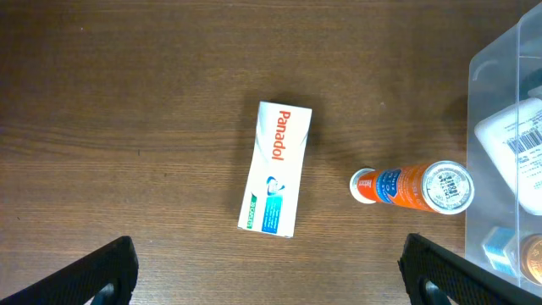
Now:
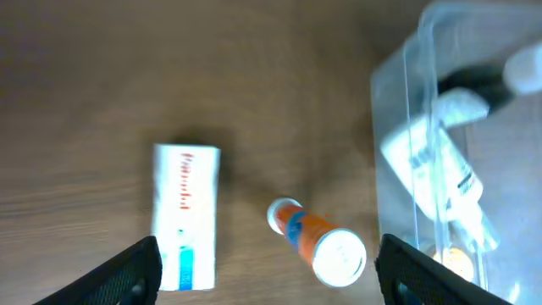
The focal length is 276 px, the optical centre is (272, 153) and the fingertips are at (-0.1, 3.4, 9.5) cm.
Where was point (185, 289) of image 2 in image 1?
[269, 232]
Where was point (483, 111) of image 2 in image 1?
out of view
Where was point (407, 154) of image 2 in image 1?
[511, 137]
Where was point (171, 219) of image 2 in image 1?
[264, 167]
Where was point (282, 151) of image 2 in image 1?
[370, 124]
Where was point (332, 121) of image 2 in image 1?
[423, 102]
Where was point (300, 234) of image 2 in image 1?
[398, 178]
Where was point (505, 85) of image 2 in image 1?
out of view
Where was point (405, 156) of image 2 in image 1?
[507, 139]
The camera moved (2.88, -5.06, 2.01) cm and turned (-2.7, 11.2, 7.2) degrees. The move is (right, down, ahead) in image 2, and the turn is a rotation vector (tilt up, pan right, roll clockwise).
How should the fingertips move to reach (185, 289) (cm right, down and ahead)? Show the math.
In image 1: (269, 232)
Lens distortion: small
Without the rotation = (269, 232) rotated by (2.7, -11.2, -7.2) degrees = (224, 223)
Shift in y = 223 - 289 = -66 px
Pixels from centre = 223 - 153 = 70 px
Depth = (focal length * move down - pixels from centre * move ahead) / shift = (276 * (-5.06) - 70 * 2.01) / (-66) = (-1396.56 - 140.7) / (-66) = -1537.26 / (-66) = 23.3 cm
Right of the camera = (x - centre x) * depth / focal length = (185 - 272) * 23.3 / 276 = -7.3 cm
Down from the camera = (y - centre y) * depth / focal length = (289 - 153) * 23.3 / 276 = 11.5 cm
From the fingertips = (right, down, depth) - fingertips = (-7.3, 11.5, 23.3) - (-0.1, 3.4, 9.5) = (-7.2, 8.1, 13.8) cm
Would closing now pinch that exact spot? no
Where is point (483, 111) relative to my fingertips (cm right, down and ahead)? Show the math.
In image 1: out of view, so can't triangulate
Depth by eye: about 23.5 cm
Right of the camera: about 18.3 cm
Down from the camera: about -3.6 cm
From the fingertips = (right, down, depth) - fingertips = (18.3, -3.6, 23.5) - (-0.1, 3.4, 9.5) = (18.4, -7.0, 14.0) cm
Would closing now pinch that exact spot? no
